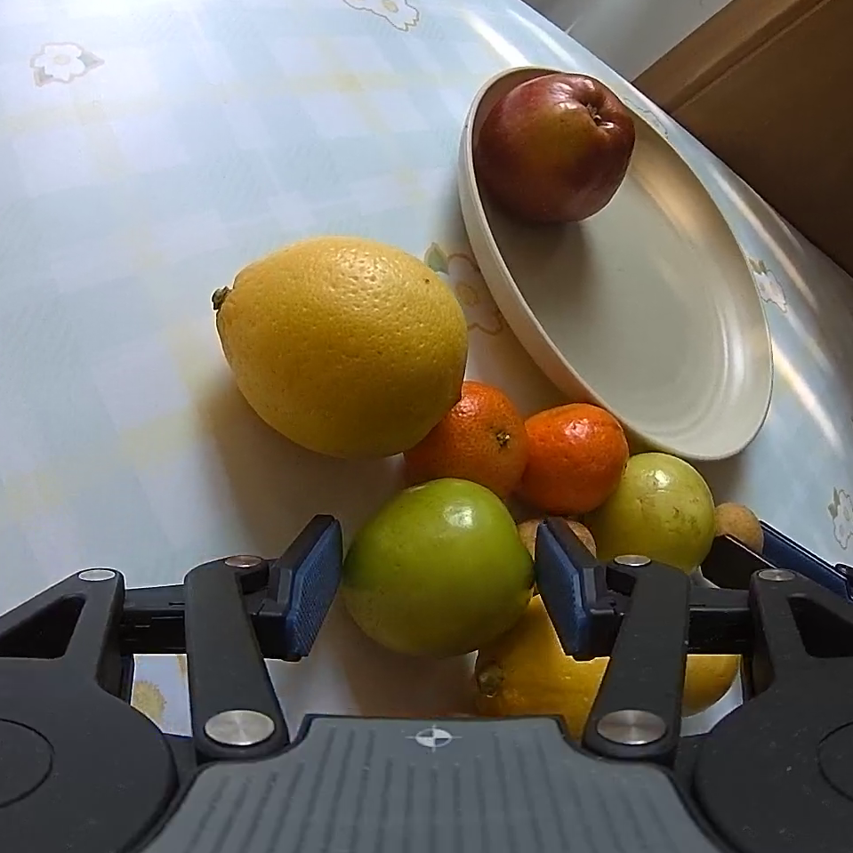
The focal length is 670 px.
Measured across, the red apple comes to 5.7 centimeters.
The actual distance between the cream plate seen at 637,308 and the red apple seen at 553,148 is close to 9.6 centimeters.
